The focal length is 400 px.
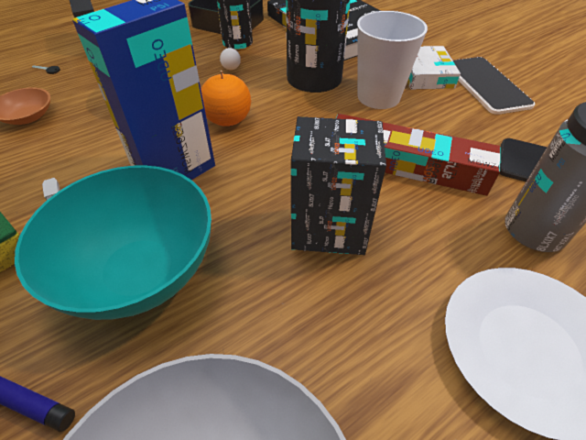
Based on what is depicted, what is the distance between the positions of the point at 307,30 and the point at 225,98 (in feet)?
0.494

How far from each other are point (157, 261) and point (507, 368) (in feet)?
1.083

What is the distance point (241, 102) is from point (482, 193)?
31.5cm

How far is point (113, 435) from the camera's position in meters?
0.271

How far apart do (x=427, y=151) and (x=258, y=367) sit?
0.309m

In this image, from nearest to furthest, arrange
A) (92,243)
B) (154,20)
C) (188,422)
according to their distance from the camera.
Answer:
(188,422)
(154,20)
(92,243)

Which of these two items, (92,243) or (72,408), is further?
(92,243)

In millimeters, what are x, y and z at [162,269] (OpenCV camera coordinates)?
(-128, 48, 392)

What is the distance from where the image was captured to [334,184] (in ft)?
1.107

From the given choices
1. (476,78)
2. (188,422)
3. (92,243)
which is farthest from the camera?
(476,78)

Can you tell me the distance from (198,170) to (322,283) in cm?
20.9

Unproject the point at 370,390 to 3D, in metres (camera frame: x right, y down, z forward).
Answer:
(0.062, 0.137, 0.321)

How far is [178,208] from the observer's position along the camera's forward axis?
0.412 meters

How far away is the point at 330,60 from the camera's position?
1.881ft

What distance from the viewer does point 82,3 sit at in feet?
2.113

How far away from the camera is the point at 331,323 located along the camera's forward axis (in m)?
0.359

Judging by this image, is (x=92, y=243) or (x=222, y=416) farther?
(x=92, y=243)

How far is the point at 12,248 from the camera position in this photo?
38.8 cm

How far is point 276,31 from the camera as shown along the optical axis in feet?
2.438

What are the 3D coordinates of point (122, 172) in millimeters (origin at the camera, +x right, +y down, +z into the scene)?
(-172, -47, 402)

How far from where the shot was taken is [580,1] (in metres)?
0.839

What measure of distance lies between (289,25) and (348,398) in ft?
1.567
